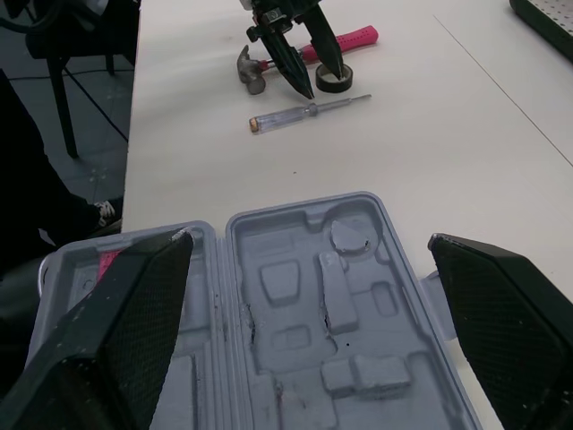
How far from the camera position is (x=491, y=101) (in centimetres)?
35.9

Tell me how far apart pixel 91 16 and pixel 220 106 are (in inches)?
36.98

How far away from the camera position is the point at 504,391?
0.070 m

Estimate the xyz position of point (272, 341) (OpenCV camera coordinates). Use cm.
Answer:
(-1.0, 7.9, 22.1)

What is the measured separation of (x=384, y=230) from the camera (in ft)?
0.838

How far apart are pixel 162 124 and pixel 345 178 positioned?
20.1 centimetres

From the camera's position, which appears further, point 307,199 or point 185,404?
point 307,199

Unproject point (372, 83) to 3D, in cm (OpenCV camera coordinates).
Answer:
(9.1, -14.4, 38.1)

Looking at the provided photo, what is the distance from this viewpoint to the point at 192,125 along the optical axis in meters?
0.359

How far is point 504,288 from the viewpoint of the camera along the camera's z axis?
0.068m

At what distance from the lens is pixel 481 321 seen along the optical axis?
3.04 inches

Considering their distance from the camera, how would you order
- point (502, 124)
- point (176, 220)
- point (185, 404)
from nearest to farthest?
point (185, 404)
point (176, 220)
point (502, 124)

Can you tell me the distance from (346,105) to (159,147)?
193 millimetres

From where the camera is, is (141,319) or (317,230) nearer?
(141,319)

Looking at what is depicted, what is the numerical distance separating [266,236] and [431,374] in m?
0.142

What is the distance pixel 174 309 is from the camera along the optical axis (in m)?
0.086

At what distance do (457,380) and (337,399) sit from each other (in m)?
0.068

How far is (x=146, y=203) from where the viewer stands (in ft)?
1.000

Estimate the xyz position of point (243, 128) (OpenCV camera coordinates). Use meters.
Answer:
(-0.044, -0.088, 0.352)

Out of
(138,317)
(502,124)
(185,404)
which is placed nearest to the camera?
(138,317)

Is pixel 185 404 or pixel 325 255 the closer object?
pixel 185 404

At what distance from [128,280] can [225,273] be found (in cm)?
18.1

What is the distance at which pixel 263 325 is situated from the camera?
22.8 cm
